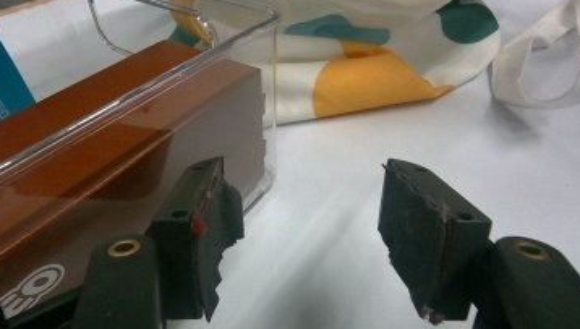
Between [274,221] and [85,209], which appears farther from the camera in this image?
[274,221]

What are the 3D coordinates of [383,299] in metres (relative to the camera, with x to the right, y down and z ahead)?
(0.034, 0.049, 0.129)

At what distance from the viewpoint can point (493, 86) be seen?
226 millimetres

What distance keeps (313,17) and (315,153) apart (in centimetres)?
7.7

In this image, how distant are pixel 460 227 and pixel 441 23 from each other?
219 mm

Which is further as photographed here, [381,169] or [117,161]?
[381,169]

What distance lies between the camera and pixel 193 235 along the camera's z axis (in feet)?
0.198

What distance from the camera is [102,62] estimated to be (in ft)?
0.829

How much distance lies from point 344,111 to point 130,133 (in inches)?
5.18

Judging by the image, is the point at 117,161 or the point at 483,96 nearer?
the point at 117,161

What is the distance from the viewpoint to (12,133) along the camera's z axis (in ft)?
0.317

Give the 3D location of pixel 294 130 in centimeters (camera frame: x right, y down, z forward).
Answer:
(0.2, -1.9, 19.8)

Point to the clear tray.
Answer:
(269, 64)

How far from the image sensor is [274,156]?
0.514 feet

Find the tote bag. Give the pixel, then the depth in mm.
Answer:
(383, 54), 200 mm

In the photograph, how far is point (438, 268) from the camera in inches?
2.80

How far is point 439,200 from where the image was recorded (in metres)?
0.073

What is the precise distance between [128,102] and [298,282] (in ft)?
0.293

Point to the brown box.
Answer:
(51, 166)

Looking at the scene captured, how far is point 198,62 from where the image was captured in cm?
9.0
